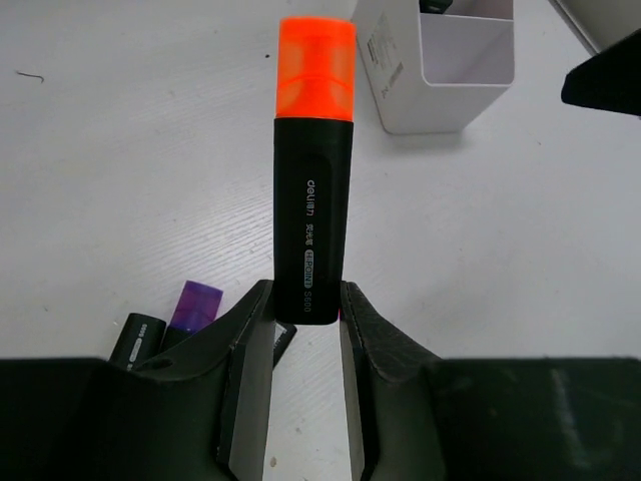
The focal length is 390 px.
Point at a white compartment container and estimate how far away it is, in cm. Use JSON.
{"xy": [437, 69], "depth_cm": 35.0}
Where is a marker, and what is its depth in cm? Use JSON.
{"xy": [316, 47], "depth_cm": 12.5}
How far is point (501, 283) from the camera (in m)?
0.348
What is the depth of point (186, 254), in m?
0.278
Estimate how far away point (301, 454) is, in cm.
25.8
